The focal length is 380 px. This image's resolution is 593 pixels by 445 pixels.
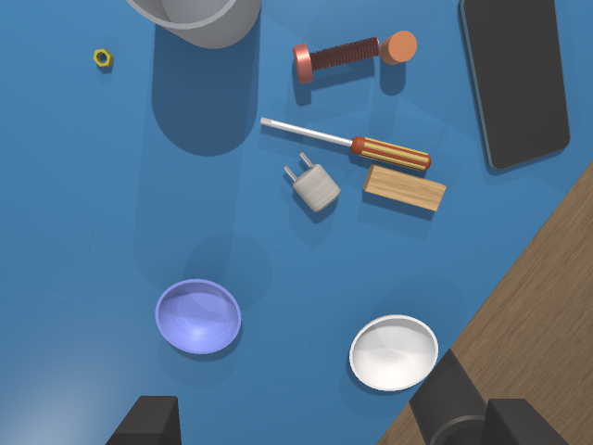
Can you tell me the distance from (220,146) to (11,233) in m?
0.224

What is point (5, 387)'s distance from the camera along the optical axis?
0.432m

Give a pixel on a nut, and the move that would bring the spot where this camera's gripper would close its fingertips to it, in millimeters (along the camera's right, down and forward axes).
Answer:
(98, 59), offset (-177, -191, 231)

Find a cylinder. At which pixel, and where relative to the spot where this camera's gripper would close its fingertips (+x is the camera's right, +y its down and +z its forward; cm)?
[398, 47], offset (7.2, -19.1, 20.9)

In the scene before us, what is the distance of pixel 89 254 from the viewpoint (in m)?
0.385

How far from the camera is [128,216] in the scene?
373 millimetres

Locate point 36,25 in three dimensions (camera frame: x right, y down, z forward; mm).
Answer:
(-217, -164, 321)

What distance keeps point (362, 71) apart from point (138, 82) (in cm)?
19.7

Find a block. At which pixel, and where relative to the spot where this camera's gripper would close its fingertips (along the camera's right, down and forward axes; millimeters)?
(404, 187), offset (91, -85, 259)

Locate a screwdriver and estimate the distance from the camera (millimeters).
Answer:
(365, 146), 341 millimeters

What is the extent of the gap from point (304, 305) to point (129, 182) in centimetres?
21.3

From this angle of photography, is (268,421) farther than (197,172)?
Yes

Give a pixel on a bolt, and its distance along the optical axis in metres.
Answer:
(332, 57), 0.313 metres

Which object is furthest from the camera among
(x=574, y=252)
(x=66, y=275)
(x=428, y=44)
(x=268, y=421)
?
(x=574, y=252)

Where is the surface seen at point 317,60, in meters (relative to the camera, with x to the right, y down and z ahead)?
(0.017, -0.132, 0.315)

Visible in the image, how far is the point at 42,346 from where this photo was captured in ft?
1.366

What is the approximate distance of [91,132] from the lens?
1.143 ft

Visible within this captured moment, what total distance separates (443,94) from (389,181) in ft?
0.296

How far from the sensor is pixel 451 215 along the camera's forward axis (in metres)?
0.380

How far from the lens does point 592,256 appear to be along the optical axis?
4.714 ft

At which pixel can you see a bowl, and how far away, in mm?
(197,316), 405 mm

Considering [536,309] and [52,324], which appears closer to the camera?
[52,324]

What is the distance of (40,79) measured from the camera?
0.334 metres
